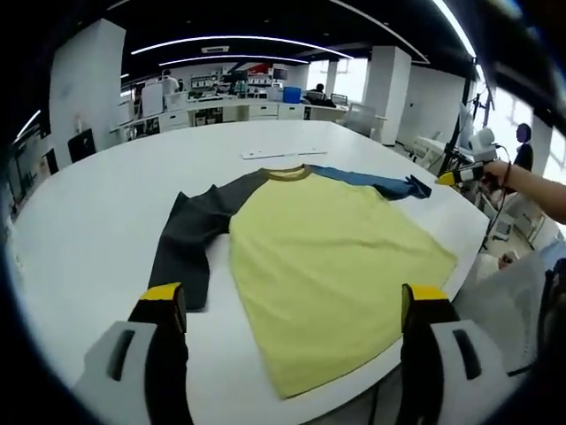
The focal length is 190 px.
How far off is pixel x=249, y=94 from whoever took this picture in meters? 4.68 m.
Range to pixel x=407, y=222 in meters? 0.34 m.
please estimate depth for pixel x=149, y=101
In meters, please. 1.41 m.
Tell me whether the thin pale strip @ x=275, y=152 is closer to the camera than pixel x=300, y=107. Yes.
